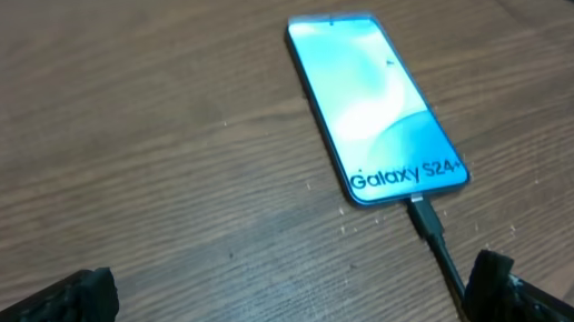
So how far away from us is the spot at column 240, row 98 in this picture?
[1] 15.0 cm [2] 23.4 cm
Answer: 2
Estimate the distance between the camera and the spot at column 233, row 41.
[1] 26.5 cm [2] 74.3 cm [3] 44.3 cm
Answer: 1
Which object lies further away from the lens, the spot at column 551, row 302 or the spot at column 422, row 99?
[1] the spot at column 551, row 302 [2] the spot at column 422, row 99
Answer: 2
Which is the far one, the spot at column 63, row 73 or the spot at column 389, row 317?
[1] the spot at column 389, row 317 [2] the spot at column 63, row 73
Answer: 2
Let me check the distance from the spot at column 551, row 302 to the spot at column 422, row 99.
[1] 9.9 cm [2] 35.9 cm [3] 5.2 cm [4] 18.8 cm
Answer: 4
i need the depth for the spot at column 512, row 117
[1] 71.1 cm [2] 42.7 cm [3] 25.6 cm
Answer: 3
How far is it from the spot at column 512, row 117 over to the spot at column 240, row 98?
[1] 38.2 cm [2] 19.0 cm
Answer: 2
